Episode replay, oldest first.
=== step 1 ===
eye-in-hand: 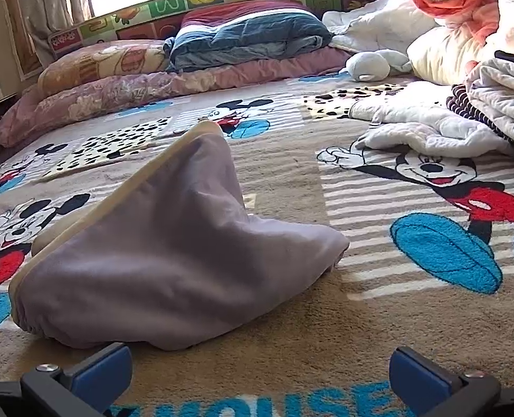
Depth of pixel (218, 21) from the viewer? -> 145 cm
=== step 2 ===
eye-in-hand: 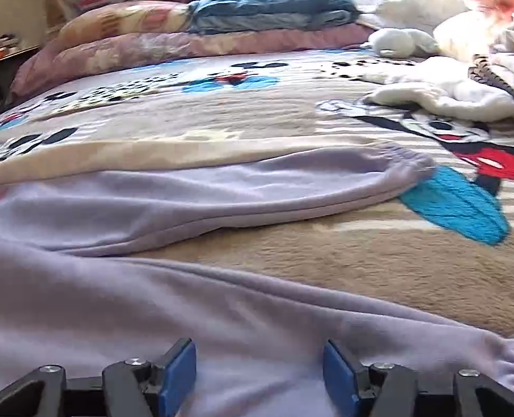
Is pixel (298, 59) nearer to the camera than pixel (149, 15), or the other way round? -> pixel (298, 59)
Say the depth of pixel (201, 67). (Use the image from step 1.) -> 130 cm
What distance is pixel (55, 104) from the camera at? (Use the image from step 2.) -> 92 cm
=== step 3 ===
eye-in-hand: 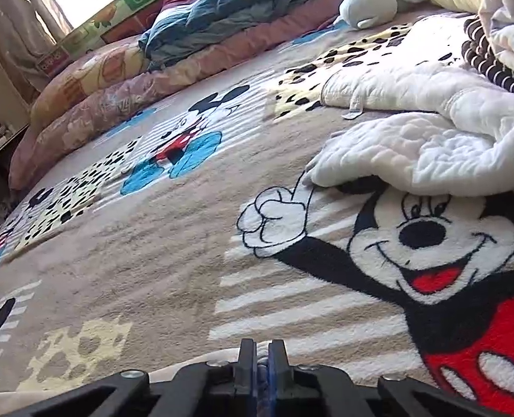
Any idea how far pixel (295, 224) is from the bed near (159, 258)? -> 13 cm
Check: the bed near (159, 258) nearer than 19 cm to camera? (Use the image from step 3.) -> no
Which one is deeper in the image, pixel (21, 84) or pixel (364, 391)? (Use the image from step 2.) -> pixel (21, 84)
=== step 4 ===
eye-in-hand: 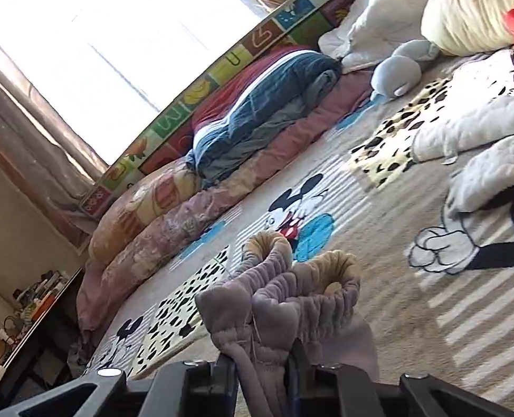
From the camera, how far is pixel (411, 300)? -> 32 cm
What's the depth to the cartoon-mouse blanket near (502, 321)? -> 23 cm
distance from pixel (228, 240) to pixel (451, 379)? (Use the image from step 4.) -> 75 cm
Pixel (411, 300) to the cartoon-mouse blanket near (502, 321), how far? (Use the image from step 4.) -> 10 cm
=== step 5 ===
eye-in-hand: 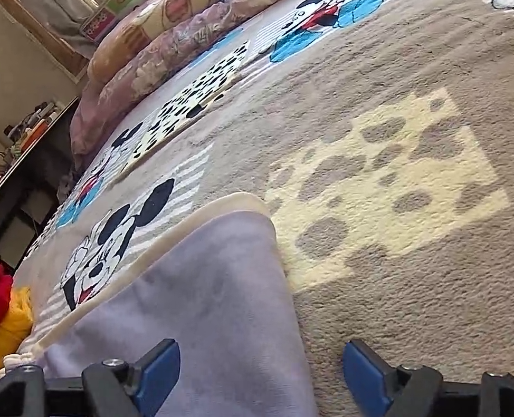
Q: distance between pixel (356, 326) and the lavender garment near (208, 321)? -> 6 cm
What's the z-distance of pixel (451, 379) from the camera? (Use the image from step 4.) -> 23 cm
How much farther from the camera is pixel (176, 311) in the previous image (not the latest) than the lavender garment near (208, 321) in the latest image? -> 66 cm
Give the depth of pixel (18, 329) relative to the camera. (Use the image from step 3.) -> 39 cm
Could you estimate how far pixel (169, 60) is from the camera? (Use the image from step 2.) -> 125 cm
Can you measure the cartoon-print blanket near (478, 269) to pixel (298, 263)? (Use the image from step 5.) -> 9 cm
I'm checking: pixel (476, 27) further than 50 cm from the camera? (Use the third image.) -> no
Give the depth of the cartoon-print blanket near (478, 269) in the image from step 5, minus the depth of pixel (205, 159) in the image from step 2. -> -22 cm
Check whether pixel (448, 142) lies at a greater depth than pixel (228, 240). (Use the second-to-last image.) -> no
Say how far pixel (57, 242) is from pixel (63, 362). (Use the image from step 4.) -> 80 cm
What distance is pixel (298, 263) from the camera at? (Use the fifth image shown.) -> 20 cm
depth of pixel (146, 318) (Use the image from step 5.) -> 19 cm
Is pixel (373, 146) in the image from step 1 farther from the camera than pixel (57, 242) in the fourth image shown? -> no
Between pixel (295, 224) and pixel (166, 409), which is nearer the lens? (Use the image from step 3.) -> pixel (166, 409)
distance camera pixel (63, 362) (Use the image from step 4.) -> 209 cm
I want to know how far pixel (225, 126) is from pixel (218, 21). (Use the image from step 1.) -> 86 cm
